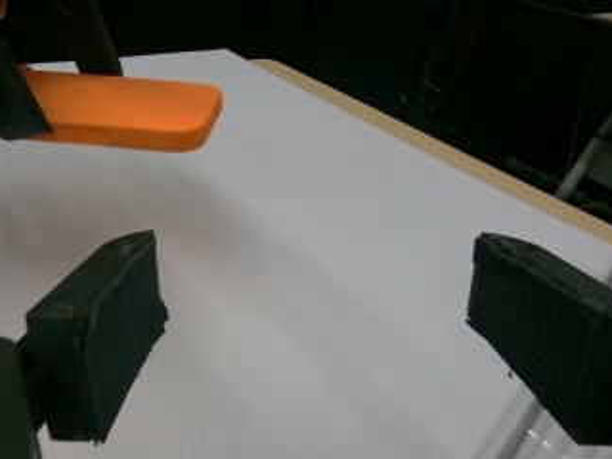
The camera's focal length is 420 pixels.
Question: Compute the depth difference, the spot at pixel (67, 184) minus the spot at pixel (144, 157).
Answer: roughly -4.9 centimeters

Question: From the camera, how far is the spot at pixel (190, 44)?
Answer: roughly 135.0 centimeters

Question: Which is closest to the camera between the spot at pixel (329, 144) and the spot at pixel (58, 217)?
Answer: the spot at pixel (58, 217)

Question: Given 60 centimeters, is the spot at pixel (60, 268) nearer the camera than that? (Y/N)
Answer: Y

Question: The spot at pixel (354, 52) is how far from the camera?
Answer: roughly 156.4 centimeters

